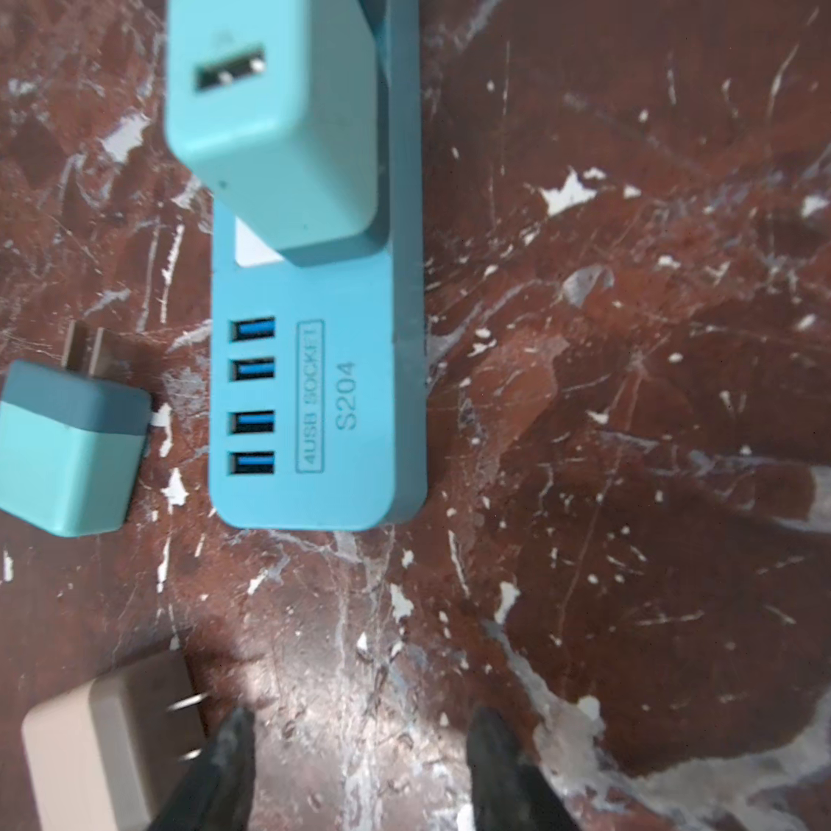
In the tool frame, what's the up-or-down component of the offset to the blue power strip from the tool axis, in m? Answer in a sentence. In the gripper's frame, the blue power strip sits relative to its pointing line, up or down, at 0.057 m up.
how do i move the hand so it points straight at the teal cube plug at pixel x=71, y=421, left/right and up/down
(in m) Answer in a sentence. The sideways and vertical offset from the gripper's axis to the teal cube plug at pixel x=71, y=421 is 0.087 m left and 0.027 m up.
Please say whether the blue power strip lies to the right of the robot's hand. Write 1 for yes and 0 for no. 0
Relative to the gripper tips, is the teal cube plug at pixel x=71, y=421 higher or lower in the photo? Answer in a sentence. The teal cube plug at pixel x=71, y=421 is higher in the photo.
